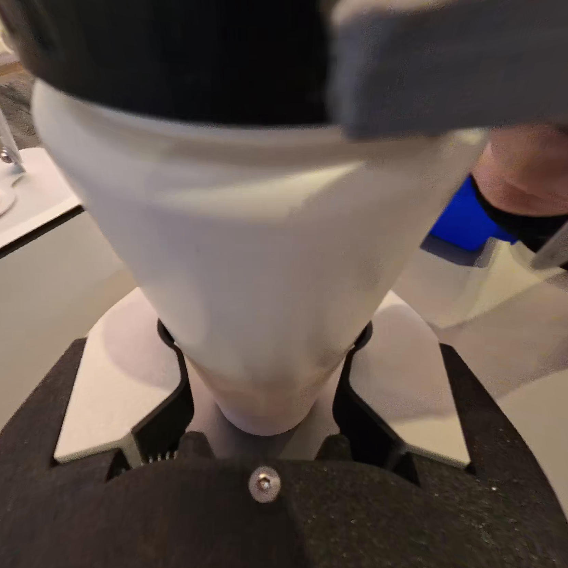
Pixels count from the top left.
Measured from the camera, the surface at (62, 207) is 11.4 in away.
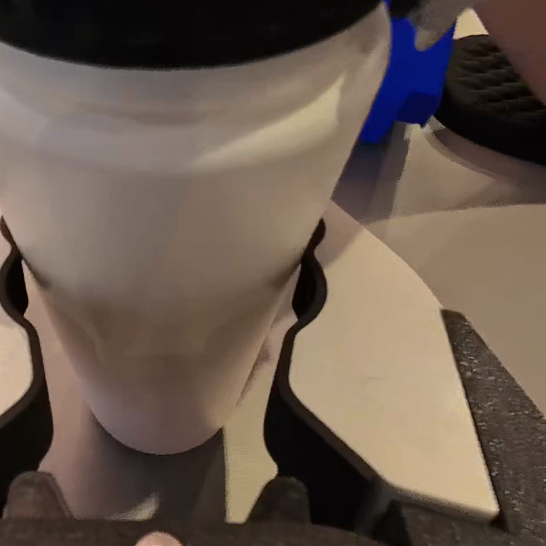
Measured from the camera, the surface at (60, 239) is 2.9 in away.
